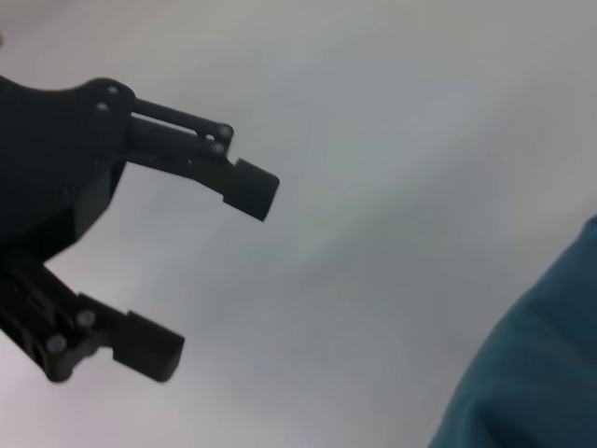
Operator: Distance of pixel (498, 89) from the lens, in cm? Say it as you would aloud.
Robot: Thirty-five centimetres.
Operator: Which of the two, pixel (137, 175) or pixel (293, 388), is further from the camera?
Robot: Pixel (137, 175).
Operator: Pixel (386, 62): more than 30 centimetres from the lens or not?
Robot: Yes.
Operator: Between pixel (437, 375) and pixel (116, 225), which is further from where the shot was taken?
Robot: Pixel (116, 225).
Operator: Looking at this photo, what's the depth of pixel (202, 428), in cm? Say it as you would aloud.
Robot: Twenty-nine centimetres.
